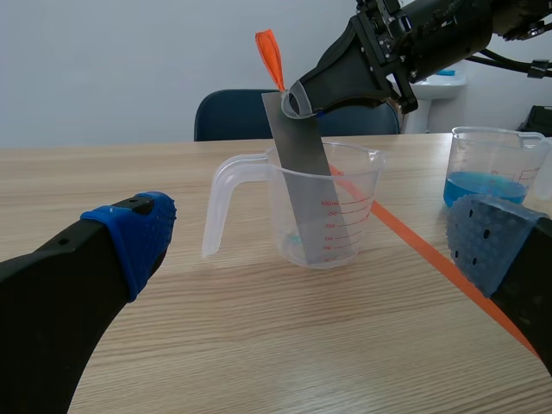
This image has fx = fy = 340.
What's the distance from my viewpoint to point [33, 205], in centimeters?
36.7
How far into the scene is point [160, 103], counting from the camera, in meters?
1.263
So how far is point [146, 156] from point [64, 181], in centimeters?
13.2
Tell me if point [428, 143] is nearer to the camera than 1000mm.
Yes
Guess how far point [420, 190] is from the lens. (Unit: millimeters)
446
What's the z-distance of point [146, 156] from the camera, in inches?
21.0
